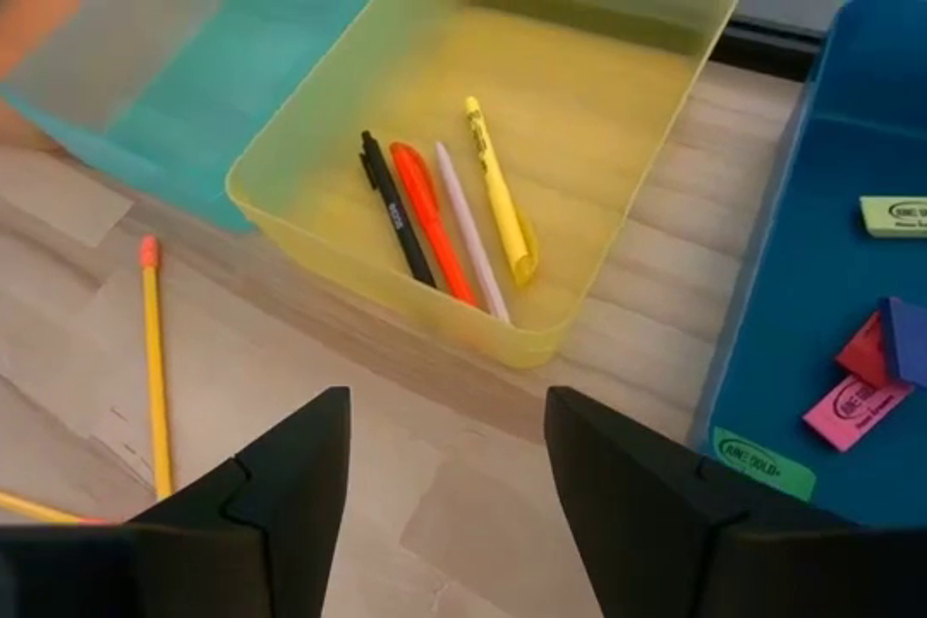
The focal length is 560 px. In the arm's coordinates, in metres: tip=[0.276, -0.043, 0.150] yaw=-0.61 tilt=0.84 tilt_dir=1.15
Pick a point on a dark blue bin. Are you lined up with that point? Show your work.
Dark blue bin: at (821, 275)
Where the gripper would land, going straight down: (506, 511)
Error right in the picture ≈ 0.164 m
Error up in the picture ≈ 0.109 m
Picture right, in the arm's axes = (cos(yaw), sin(yaw)) = (cos(-0.61), sin(-0.61)) = (0.820, -0.573)
Picture up, in the arm's axes = (-sin(yaw), cos(yaw)) = (0.573, 0.820)
Move = error right · picture right + error up · picture up = 0.164 · (0.820, -0.573) + 0.109 · (0.573, 0.820) = (0.197, -0.005) m
New position = tip + move = (0.276, -0.043) + (0.197, -0.005) = (0.473, -0.048) m
Length of the move = √(0.197² + (-0.005)²) = 0.197 m
Lined up (within 0.02 m)? 0.197 ≥ 0.02, so no
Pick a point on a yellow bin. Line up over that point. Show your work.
Yellow bin: at (615, 103)
Where the gripper would land, going straight down: (506, 511)
Error right in the picture ≈ 0.085 m
Error up in the picture ≈ 0.240 m
Picture right, in the arm's axes = (cos(yaw), sin(yaw)) = (cos(-0.61), sin(-0.61)) = (0.820, -0.573)
Picture up, in the arm's axes = (-sin(yaw), cos(yaw)) = (0.573, 0.820)
Move = error right · picture right + error up · picture up = 0.085 · (0.820, -0.573) + 0.240 · (0.573, 0.820) = (0.207, 0.148) m
New position = tip + move = (0.276, -0.043) + (0.207, 0.148) = (0.483, 0.105) m
Length of the move = √(0.207² + 0.148²) = 0.254 m
Already lined up (within 0.02 m)? 0.254 ≥ 0.02, so no
